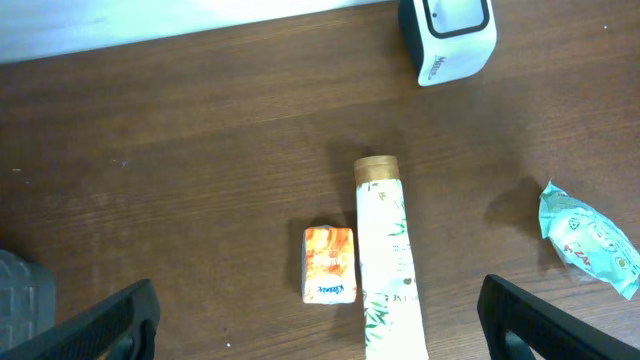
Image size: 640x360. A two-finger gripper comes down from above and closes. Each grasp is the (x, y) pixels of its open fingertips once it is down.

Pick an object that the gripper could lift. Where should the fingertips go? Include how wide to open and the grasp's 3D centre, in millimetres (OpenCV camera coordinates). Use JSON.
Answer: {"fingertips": [[293, 263], [361, 263]], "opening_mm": 75, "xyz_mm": [7, 90, 356]}

